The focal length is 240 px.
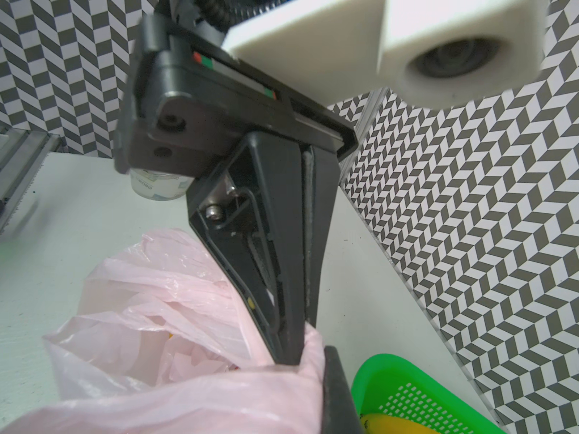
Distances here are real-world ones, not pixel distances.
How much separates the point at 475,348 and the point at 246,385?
0.556m

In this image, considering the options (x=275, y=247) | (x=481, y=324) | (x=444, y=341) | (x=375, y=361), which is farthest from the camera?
(x=444, y=341)

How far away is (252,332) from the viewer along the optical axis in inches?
3.93

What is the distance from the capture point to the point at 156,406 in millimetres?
64

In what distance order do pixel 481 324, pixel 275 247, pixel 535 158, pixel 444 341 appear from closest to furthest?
pixel 275 247 < pixel 535 158 < pixel 481 324 < pixel 444 341

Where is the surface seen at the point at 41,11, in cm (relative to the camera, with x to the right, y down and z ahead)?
(-41.5, -32.3, 47.2)

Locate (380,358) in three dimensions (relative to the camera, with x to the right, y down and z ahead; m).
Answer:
(0.117, 0.170, 0.292)

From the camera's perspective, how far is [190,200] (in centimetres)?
11.7

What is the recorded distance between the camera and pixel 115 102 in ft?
1.878

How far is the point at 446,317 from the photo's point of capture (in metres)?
0.489

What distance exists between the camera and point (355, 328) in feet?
1.443

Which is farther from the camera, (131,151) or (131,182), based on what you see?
(131,182)

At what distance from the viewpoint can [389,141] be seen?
26.59 inches

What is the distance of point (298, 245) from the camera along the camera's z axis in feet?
0.302

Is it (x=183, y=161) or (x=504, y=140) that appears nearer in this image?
(x=183, y=161)

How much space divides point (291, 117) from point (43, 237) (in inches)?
19.21

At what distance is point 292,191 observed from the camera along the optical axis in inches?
3.60

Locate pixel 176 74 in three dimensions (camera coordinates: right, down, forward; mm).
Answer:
(-30, -37, 72)

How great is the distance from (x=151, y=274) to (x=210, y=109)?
0.084 metres

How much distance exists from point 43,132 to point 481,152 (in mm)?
904

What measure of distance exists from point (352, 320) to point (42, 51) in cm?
73.7

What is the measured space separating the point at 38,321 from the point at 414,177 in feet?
2.337

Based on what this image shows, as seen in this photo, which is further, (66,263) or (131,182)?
(131,182)
